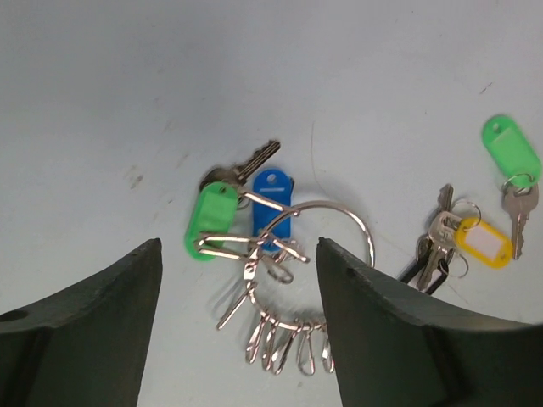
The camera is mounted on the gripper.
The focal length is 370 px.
Prompt: If the yellow-tagged key near x=481, y=239 and the blue-tagged key near x=273, y=182 swapped places, would the yellow-tagged key near x=481, y=239 end up farther left in the picture?
Response: Yes.

Prompt: If the image were rotated 180 degrees, which side of the blue-tagged key near x=273, y=182 would the yellow-tagged key near x=481, y=239 be on, right or left?
Response: Left.

